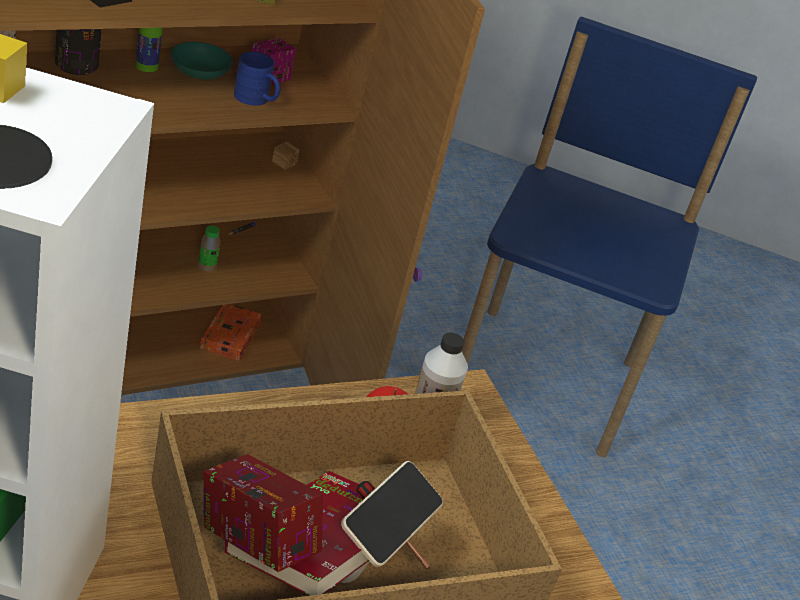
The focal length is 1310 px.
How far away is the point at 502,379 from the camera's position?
323.6 centimetres

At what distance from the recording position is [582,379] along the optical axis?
10.839 feet

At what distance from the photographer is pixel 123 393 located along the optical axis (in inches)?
114.35

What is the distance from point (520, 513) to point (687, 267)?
153.5cm

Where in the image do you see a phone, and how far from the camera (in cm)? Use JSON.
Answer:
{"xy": [392, 513], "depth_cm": 152.1}

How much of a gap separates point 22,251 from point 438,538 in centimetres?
68.2

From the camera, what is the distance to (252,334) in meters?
3.114

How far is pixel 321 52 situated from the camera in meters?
2.807

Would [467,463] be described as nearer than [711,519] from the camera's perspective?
Yes

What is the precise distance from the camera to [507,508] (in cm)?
158.0

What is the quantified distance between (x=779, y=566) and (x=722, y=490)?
23.5cm

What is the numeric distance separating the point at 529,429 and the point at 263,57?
3.581 feet

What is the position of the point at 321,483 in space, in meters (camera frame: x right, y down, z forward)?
(-0.096, 0.225, 1.598)

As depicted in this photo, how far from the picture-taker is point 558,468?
3020 millimetres

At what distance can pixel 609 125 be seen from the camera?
10.047 ft

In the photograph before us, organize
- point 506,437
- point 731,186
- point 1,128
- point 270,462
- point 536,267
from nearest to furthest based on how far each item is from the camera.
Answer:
point 1,128 < point 270,462 < point 506,437 < point 536,267 < point 731,186

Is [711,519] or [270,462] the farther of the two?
[711,519]

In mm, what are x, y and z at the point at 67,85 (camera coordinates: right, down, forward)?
(-295, -190, 1158)
